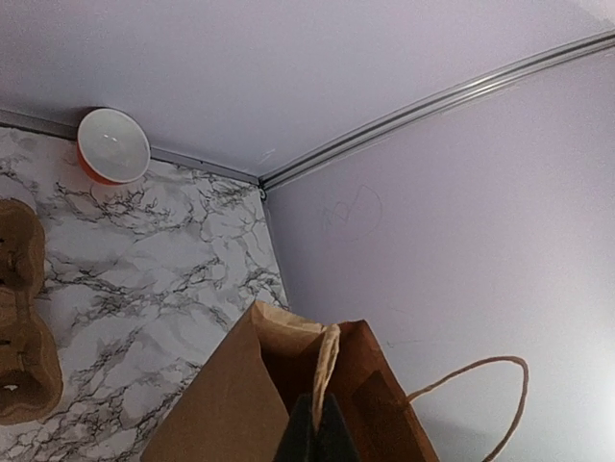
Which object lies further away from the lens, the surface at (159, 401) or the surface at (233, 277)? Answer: Of the pair the surface at (159, 401) and the surface at (233, 277), the one farther out is the surface at (233, 277).
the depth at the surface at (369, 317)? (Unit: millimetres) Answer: In this image, the depth of the surface at (369, 317) is roughly 685mm.
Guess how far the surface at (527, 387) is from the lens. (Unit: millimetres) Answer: The distance from the camera to the surface at (527, 387) is 513mm.
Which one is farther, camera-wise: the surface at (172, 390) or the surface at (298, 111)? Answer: Between the surface at (172, 390) and the surface at (298, 111), the one lying at greater depth is the surface at (298, 111).
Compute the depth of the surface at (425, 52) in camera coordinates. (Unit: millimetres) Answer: The distance between the lens and the surface at (425, 52) is 471mm.
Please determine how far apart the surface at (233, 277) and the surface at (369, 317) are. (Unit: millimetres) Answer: The distance separating the surface at (233, 277) and the surface at (369, 317) is roughly 305mm.
